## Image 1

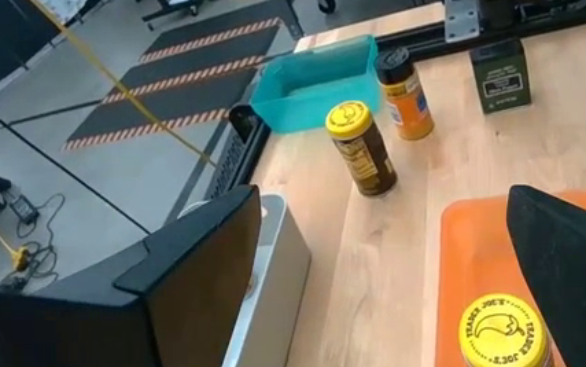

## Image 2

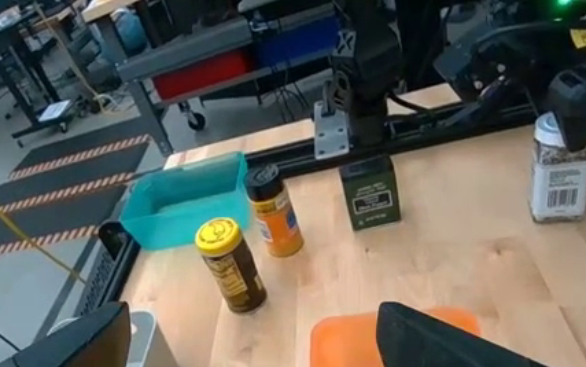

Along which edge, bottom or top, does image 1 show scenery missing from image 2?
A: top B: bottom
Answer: B: bottom
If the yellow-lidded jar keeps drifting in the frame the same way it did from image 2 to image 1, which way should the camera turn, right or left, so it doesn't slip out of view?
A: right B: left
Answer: A: right
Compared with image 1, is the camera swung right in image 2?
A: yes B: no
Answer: A: yes
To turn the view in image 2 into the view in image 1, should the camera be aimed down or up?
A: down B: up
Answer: A: down
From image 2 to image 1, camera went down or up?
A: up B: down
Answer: B: down
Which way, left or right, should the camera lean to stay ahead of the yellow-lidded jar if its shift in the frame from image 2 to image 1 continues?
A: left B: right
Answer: B: right
